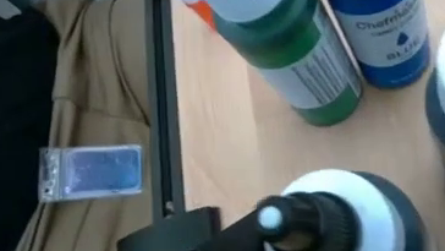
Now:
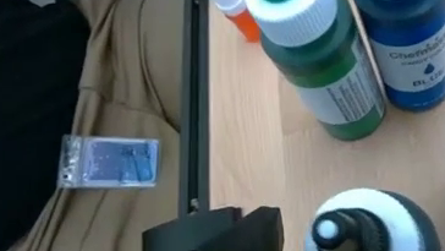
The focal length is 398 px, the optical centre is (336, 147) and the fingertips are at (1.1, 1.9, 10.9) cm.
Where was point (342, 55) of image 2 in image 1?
[304, 28]
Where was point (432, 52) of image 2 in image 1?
[402, 18]
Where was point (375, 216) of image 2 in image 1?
[341, 199]
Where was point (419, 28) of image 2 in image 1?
out of view
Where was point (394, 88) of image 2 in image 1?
[367, 64]
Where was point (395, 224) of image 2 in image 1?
[365, 207]
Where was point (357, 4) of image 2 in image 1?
out of view
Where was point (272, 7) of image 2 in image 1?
out of view
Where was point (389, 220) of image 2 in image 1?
[358, 202]
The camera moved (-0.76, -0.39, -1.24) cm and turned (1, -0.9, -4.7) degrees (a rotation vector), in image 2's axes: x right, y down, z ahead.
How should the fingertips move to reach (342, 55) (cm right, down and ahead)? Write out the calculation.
In image 1: (304, 28)
Lens distortion: small
Without the rotation = (304, 28) rotated by (-1, 0.9, 4.7) degrees = (320, 34)
Shift in x = 320 - 342 = -22 px
Pixels from centre = 320 - 336 = -16 px
Depth = (focal length × move right - pixels from centre × move ahead) / shift = (398 × (-0.76) - (-16) × (-1.24)) / (-22) = (-302.48 - 19.84) / (-22) = -322.32 / (-22) = 14.7 cm
Right of the camera = (x - centre x) × depth / focal length = (342 - 336) × 14.7 / 398 = 0.2 cm
Down from the camera = (y - centre y) × depth / focal length = (55 - 147) × 14.7 / 398 = -3.4 cm
Offset = (right, down, depth) - fingertips = (0.2, -3.4, 14.7) - (1.1, 1.9, 10.9) = (-0.9, -5.3, 3.8) cm
Would closing now pinch that exact spot? no
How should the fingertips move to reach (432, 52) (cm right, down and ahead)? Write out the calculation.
In image 1: (402, 18)
Lens distortion: small
Without the rotation = (402, 18) rotated by (-1, 0.9, 4.7) degrees = (418, 31)
Shift in y = 31 - 52 = -21 px
Pixels from centre = 31 - 147 = -116 px
Depth = (focal length × move down - pixels from centre × move ahead) / shift = (398 × (-0.39) - (-116) × (-1.24)) / (-21) = (-155.22 - 143.84) / (-21) = -299.06 / (-21) = 14.2 cm
Right of the camera = (x - centre x) × depth / focal length = (432 - 336) × 14.2 / 398 = 3.4 cm
Down from the camera = (y - centre y) × depth / focal length = (52 - 147) × 14.2 / 398 = -3.4 cm
Offset = (right, down, depth) - fingertips = (3.4, -3.4, 14.2) - (1.1, 1.9, 10.9) = (2.3, -5.3, 3.3) cm
Would closing now pinch that exact spot? no
